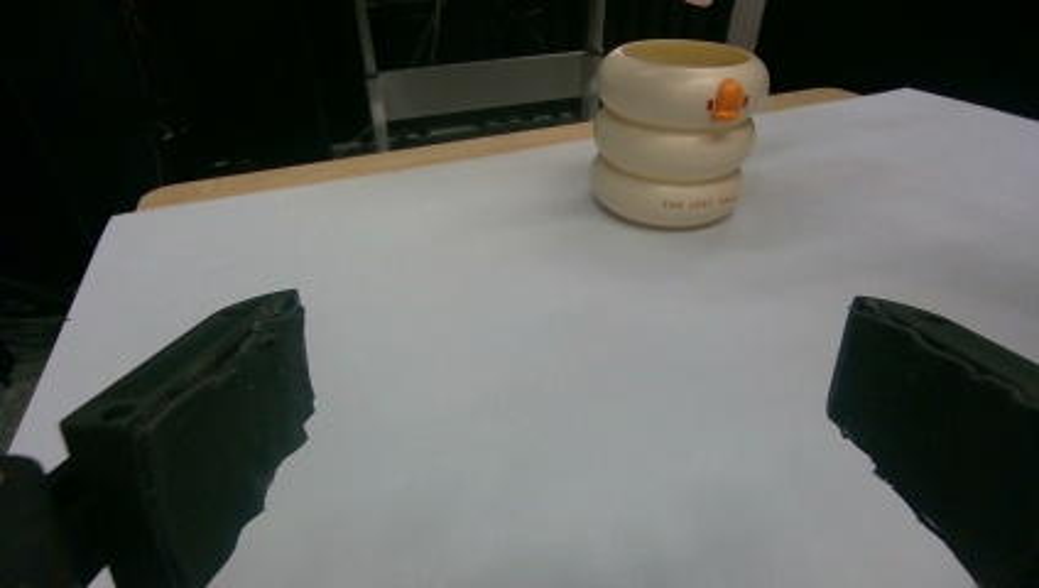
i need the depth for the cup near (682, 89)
Close to 0.294m.
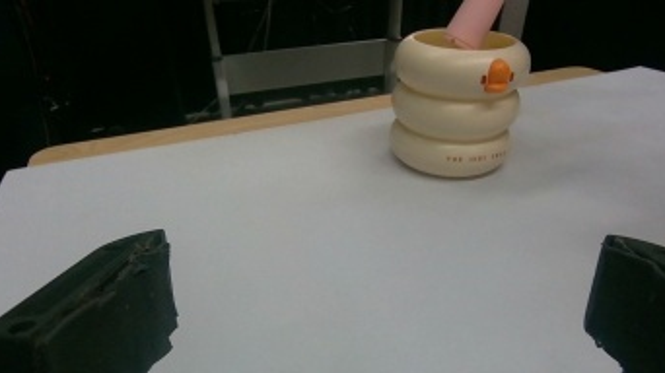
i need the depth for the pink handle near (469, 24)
Close to 0.289m.
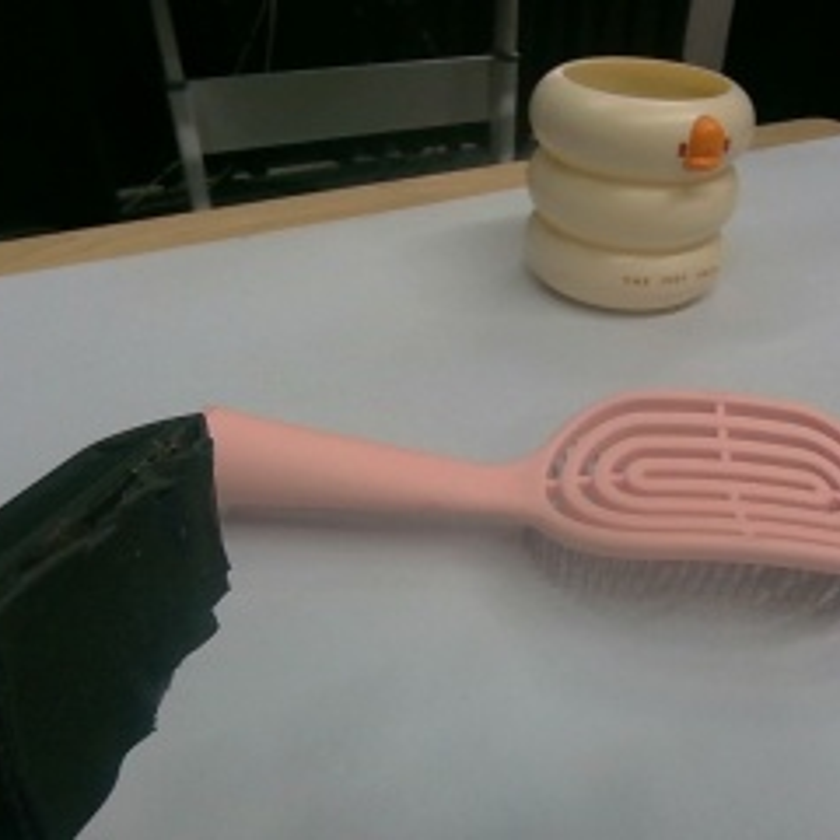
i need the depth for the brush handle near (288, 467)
Close to 0.228m.
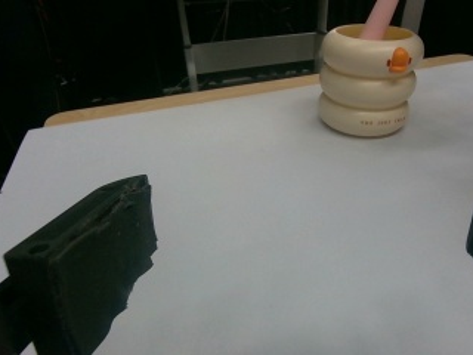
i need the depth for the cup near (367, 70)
Close to 0.305m.
